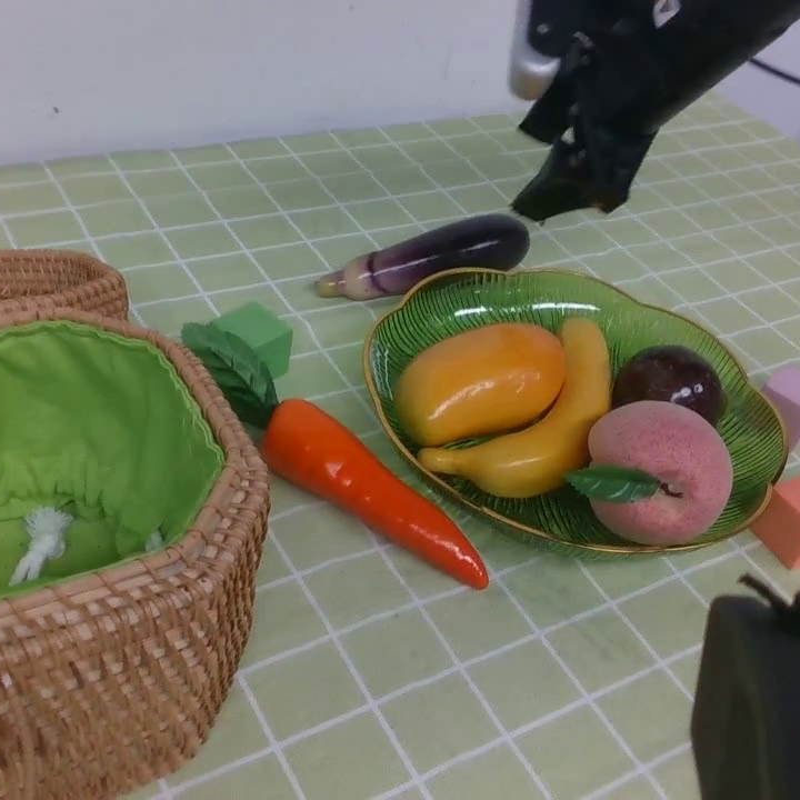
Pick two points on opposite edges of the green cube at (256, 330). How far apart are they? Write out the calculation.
Real span ~ 4.5 cm
Edge pixels: (232, 310), (290, 359)
Apparent span = sqrt((290 - 232)**2 + (359 - 310)**2) = 76 px
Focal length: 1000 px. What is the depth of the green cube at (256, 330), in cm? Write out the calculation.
Distance = focal length * real span / apparent span = 1000 * 4.5 / 76 = 59.2 cm
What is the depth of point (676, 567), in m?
0.566
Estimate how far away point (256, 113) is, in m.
0.823
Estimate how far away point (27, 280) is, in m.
0.559
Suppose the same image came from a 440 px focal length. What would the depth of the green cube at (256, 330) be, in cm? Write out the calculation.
Distance = focal length * real span / apparent span = 440 * 4.5 / 76 = 26.1 cm
